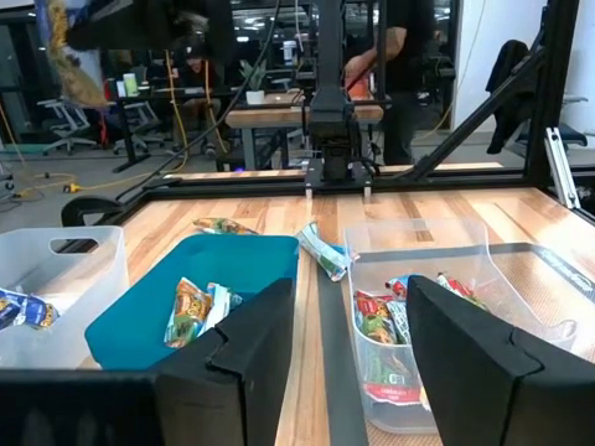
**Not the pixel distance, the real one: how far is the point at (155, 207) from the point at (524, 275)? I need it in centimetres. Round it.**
63 centimetres

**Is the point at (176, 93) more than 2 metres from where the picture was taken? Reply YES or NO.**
YES

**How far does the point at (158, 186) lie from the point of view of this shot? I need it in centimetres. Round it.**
86 centimetres

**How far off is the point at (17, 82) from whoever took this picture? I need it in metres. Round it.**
3.92 metres

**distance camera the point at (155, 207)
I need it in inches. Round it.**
31 inches

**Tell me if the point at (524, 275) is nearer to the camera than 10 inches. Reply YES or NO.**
NO

